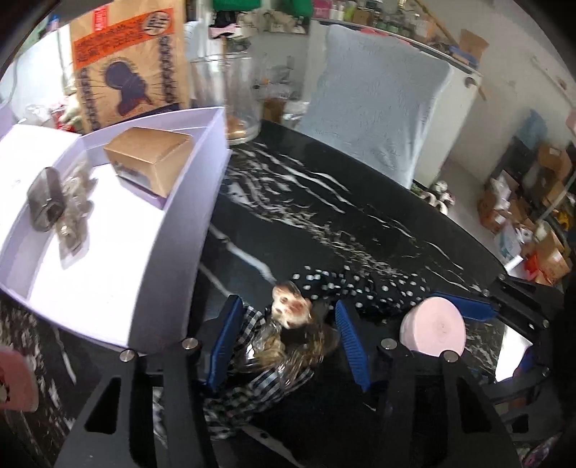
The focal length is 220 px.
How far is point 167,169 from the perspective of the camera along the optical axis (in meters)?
0.146

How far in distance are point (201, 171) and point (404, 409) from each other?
17.5 cm

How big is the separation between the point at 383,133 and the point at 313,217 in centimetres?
59.9

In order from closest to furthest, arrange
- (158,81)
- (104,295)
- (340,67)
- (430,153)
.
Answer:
(104,295)
(158,81)
(340,67)
(430,153)

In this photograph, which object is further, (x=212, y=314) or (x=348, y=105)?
(x=348, y=105)

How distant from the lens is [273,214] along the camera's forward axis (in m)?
0.183

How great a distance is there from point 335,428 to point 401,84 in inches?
31.79

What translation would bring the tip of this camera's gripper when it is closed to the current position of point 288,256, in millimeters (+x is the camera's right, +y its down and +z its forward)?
(1, -26, 30)

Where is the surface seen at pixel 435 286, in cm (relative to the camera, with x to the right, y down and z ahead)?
(12.5, 3.6, 15.4)

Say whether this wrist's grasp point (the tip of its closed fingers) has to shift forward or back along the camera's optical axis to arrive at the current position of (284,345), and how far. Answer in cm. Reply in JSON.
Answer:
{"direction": "back", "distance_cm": 3.0}

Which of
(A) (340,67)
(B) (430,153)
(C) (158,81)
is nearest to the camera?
(C) (158,81)

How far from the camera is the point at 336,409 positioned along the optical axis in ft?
0.336

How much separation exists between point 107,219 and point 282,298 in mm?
192

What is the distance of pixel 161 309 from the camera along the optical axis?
9.4 cm

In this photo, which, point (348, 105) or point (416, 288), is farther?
point (348, 105)

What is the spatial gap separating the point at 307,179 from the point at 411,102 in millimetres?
609

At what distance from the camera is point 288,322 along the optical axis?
3.83 inches

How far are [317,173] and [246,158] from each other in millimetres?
79

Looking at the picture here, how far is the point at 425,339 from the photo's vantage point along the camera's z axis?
0.349 feet

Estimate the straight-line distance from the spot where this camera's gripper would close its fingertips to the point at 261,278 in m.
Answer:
0.028

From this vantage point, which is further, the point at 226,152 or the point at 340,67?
the point at 340,67

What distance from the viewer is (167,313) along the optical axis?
0.101 m

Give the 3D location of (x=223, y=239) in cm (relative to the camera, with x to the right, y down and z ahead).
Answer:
(-4.9, -0.3, 16.5)

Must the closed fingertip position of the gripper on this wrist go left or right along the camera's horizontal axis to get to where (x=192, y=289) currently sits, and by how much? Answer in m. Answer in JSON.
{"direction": "left", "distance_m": 0.065}

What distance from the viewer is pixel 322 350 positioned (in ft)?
0.338

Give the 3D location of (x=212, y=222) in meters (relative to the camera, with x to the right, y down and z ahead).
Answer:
(-0.062, -0.018, 0.174)

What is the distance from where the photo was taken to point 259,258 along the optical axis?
0.158 metres
